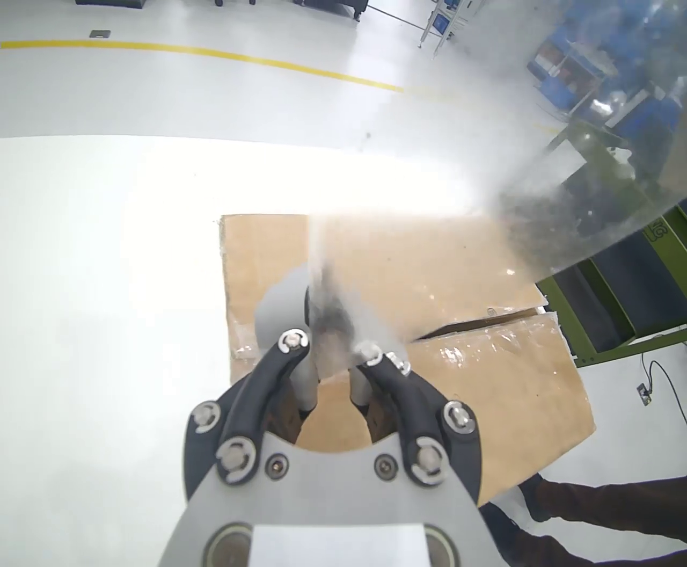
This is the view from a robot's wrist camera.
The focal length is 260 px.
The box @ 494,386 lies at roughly 0.21m from the camera.
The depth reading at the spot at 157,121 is 1.26m.
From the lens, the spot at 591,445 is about 1.12m away.
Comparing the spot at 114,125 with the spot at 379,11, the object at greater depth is the spot at 379,11.
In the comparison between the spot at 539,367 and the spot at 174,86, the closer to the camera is the spot at 539,367.
